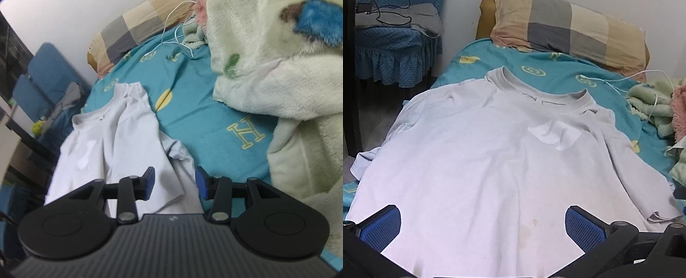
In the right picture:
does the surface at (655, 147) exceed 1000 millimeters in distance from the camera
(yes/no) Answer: No.
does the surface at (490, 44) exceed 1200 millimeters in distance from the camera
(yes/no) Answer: No.
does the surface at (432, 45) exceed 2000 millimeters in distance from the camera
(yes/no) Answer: No.
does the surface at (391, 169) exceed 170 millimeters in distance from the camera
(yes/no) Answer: Yes.
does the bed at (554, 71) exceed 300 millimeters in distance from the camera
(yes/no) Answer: Yes.
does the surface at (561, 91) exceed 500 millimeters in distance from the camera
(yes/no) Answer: Yes.
